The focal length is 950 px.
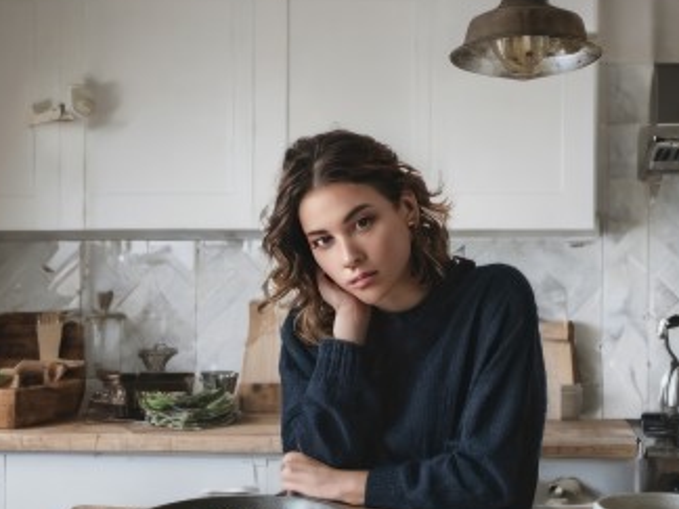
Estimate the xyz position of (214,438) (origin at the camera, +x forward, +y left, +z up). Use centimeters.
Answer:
(254, 34, -50)

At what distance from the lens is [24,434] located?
255 centimetres

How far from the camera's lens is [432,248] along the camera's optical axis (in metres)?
1.70

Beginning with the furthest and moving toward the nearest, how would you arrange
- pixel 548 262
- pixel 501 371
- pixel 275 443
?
pixel 548 262 > pixel 275 443 > pixel 501 371

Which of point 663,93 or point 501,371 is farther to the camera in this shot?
point 663,93

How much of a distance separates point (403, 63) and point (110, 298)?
4.15 ft

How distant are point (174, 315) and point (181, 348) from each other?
116 millimetres

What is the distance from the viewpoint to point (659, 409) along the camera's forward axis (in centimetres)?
306

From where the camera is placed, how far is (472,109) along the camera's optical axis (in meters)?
2.84

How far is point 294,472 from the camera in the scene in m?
1.56

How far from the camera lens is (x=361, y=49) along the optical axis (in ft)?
9.38

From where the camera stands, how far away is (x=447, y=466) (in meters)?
1.48

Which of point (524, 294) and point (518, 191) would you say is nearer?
point (524, 294)

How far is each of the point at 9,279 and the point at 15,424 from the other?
0.77m

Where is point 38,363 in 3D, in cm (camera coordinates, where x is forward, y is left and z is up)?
(288, 91, -33)

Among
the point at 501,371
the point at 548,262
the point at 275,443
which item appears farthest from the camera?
the point at 548,262

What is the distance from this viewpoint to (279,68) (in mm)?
2880

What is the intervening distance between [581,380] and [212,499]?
2.07 m

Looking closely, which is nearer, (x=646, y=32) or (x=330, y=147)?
(x=330, y=147)

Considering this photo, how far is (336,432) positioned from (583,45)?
88 cm

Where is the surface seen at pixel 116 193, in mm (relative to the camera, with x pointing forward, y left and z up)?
(2916, 680, 184)

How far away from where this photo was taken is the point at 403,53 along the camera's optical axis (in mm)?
2854

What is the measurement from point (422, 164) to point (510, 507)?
1515mm
